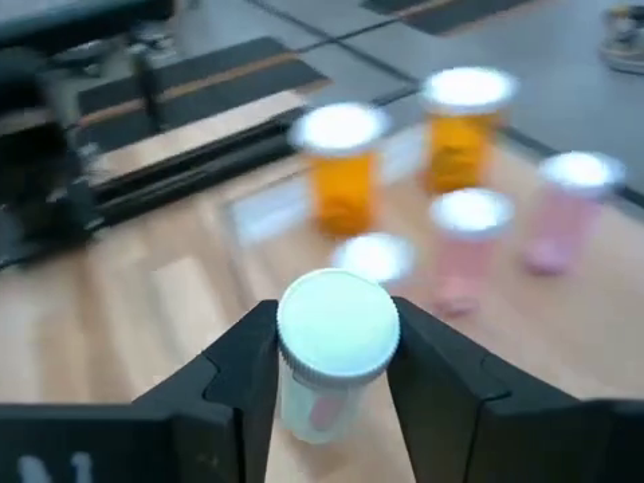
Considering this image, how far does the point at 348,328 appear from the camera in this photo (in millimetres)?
90

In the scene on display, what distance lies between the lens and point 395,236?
26.6 cm

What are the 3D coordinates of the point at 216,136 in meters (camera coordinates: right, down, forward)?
(-0.157, -0.155, 0.633)

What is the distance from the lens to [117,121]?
2.40 m

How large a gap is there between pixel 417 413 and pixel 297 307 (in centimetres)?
3.1

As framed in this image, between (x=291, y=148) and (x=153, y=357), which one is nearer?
(x=153, y=357)

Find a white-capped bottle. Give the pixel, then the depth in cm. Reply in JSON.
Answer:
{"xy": [336, 352], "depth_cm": 8.8}

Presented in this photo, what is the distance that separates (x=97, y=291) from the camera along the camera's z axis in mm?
442

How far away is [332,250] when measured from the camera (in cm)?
26.2

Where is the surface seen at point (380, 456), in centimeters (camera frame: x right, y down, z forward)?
(3.5, 13.1, 26.5)

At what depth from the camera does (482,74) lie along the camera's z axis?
0.861 ft

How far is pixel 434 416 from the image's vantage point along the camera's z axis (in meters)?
0.08

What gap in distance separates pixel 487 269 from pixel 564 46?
3.02m

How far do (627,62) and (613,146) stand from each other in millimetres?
808

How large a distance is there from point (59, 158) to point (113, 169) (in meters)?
0.41

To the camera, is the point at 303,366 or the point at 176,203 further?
the point at 176,203

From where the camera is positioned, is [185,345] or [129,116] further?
[129,116]

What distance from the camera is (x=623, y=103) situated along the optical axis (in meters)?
2.21
